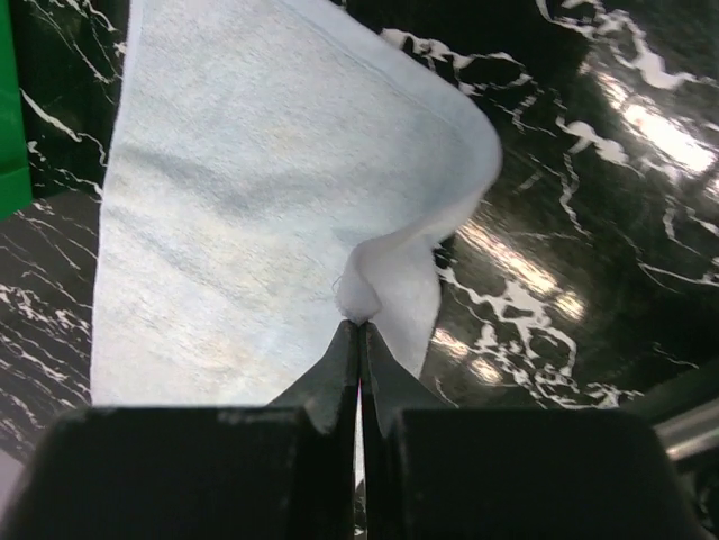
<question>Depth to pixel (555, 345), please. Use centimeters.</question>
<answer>26.0 cm</answer>
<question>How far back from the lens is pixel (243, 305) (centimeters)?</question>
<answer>33.4 cm</answer>
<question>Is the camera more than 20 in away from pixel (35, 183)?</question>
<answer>No</answer>
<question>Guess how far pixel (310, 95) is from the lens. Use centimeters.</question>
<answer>22.9 cm</answer>
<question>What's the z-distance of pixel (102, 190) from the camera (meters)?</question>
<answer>0.324 m</answer>
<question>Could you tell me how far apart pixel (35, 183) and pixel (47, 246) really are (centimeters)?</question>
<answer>6.5 cm</answer>
